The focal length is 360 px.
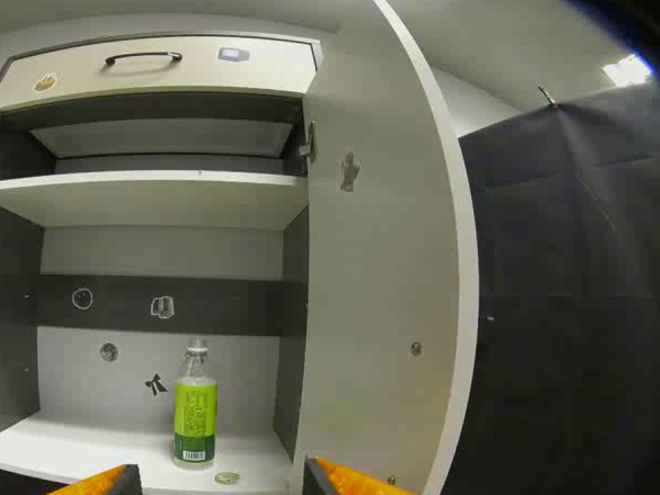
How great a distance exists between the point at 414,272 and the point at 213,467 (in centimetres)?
44.6

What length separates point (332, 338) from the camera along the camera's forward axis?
0.334 metres

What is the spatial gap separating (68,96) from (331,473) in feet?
1.871

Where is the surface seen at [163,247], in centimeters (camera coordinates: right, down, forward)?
(-32.3, -0.7, 63.5)

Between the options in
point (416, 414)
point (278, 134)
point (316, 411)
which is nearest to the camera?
point (416, 414)

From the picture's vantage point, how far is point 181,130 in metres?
0.557

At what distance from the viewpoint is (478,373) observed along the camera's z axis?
3.128 feet

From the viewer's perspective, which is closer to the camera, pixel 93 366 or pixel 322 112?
pixel 322 112

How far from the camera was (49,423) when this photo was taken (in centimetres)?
41.1

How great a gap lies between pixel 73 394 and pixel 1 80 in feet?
2.329

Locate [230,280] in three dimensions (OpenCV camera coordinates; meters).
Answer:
(-0.195, 0.072, 0.667)

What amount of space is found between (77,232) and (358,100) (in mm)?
610

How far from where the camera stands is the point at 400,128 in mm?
236

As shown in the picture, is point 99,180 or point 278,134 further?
point 278,134

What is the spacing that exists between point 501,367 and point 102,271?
1.065m

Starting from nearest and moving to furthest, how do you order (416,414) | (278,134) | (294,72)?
(416,414) → (294,72) → (278,134)

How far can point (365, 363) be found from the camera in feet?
0.851

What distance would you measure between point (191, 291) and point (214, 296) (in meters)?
0.047

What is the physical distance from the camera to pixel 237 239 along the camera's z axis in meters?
0.687

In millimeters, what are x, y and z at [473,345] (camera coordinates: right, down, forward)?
(80, 53, 173)

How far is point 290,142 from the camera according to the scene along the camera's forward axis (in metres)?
0.601

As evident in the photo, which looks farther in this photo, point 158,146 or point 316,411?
point 158,146

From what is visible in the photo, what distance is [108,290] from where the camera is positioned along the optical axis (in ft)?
1.900
